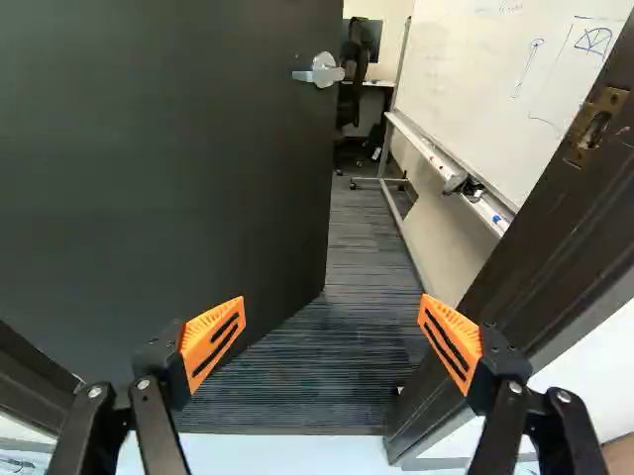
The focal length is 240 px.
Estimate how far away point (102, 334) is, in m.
0.591
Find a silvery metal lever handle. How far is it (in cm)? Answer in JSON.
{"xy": [324, 74], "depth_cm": 58.2}
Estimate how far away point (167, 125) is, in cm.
47.2
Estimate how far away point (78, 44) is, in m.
0.338
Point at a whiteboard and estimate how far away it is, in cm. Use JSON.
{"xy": [498, 76], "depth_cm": 76.3}
